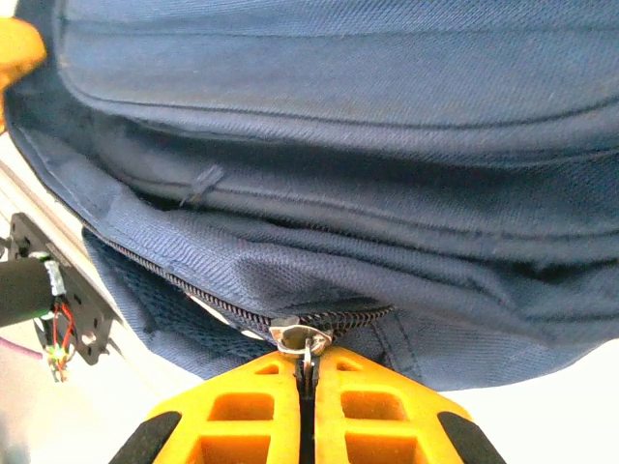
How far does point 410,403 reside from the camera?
0.066 meters

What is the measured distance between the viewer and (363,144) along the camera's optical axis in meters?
0.107

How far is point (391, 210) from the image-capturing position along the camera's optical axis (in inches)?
4.21

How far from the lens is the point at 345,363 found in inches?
3.25

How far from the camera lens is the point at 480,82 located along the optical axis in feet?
0.303

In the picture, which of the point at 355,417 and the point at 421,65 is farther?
the point at 421,65

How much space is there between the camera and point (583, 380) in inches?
6.00

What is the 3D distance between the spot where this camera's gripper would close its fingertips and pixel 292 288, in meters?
0.026

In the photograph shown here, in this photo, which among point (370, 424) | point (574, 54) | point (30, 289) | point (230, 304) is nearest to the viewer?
point (370, 424)

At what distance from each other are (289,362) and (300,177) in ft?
0.200

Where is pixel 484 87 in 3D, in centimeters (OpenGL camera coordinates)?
(4.2, 3.5, -9.2)

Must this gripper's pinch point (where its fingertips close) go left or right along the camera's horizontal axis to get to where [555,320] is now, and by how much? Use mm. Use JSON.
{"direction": "right", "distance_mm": 67}

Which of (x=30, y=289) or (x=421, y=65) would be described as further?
(x=30, y=289)

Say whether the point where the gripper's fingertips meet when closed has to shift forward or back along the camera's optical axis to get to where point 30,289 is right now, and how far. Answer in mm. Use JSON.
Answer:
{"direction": "forward", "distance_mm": 265}

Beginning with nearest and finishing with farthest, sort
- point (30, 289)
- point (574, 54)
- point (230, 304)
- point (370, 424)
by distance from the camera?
point (370, 424) < point (574, 54) < point (230, 304) < point (30, 289)

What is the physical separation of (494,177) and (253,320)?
7.9 centimetres

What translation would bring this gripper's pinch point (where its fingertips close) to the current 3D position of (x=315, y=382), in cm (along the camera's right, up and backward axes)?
(0.0, 0.6, 1.9)

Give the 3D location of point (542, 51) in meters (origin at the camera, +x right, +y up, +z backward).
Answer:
(0.054, 0.042, -0.088)

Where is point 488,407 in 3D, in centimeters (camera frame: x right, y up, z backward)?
(8.2, -8.2, -17.3)

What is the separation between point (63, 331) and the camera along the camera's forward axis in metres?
0.381

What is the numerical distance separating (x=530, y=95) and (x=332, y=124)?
5.0cm

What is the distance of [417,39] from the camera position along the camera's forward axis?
10.2 centimetres

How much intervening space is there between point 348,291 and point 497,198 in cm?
4.8

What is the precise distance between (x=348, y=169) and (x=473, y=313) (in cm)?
5.5

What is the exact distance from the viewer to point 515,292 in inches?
4.12

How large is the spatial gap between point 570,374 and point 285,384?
0.466ft
